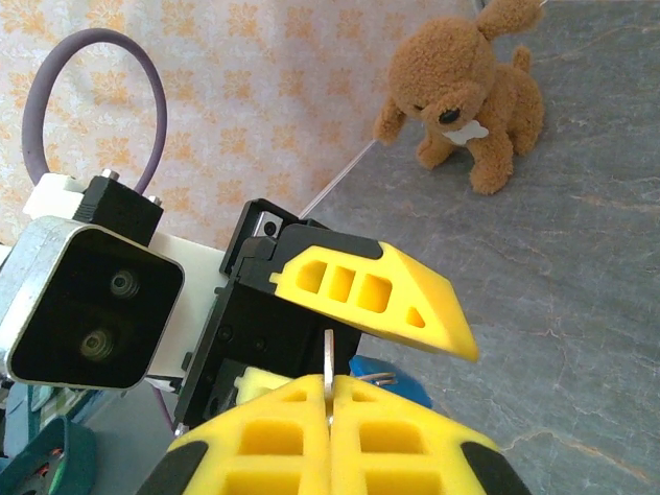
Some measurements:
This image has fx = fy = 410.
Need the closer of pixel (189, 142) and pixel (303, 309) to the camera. pixel (303, 309)
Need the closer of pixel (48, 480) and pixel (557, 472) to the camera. pixel (557, 472)
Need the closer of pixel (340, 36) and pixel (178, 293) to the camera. pixel (178, 293)
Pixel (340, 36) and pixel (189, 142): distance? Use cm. 32.0 cm
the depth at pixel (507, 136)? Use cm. 51.1 cm
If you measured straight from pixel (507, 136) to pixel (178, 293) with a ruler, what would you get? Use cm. 48.8 cm
